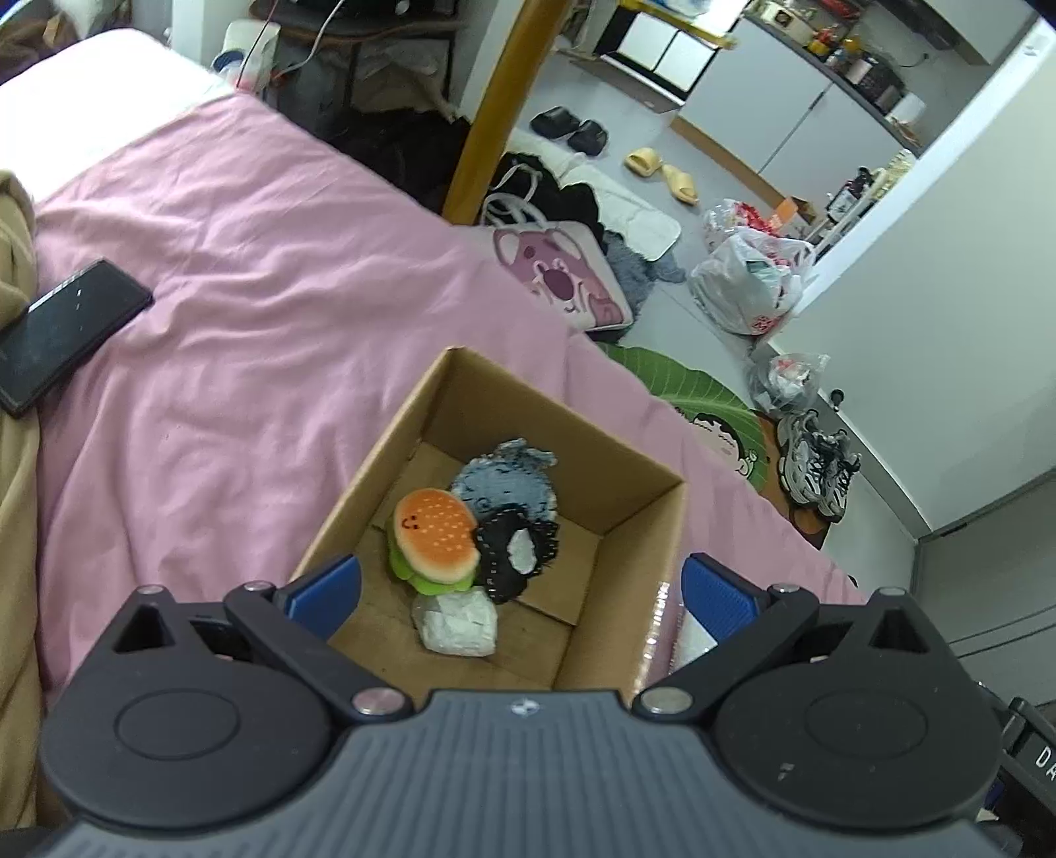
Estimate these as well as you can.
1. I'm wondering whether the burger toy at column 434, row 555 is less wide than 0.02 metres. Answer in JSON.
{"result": false}
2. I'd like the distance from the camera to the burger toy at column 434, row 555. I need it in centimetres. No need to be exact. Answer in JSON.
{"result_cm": 23}
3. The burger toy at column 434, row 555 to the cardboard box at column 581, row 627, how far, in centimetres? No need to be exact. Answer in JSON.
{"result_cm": 10}
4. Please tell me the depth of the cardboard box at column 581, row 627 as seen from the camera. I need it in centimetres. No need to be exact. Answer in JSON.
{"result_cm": 27}
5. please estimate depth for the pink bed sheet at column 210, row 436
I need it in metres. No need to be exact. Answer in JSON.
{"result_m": 0.25}
